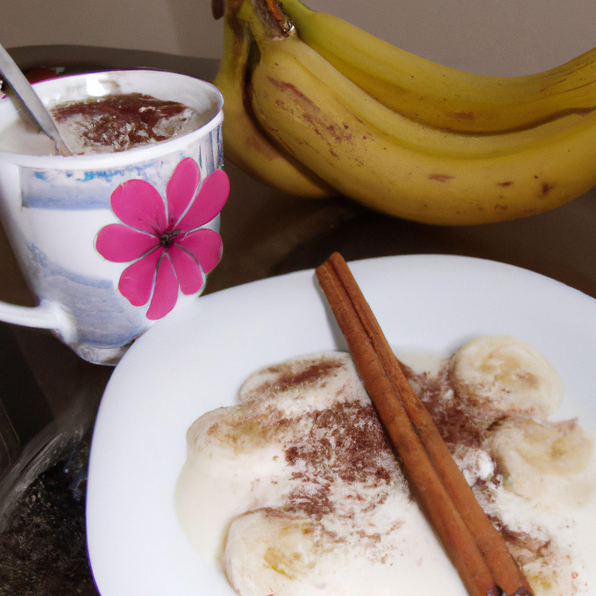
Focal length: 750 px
Measured from the camera, the banana slice at column 506, row 376 is 19.8 cm away.
Measured from the camera, the surface at column 268, row 453 is 18.7 cm away.
Measured from the camera, the surface at column 185, row 482 is 18.0 cm away.
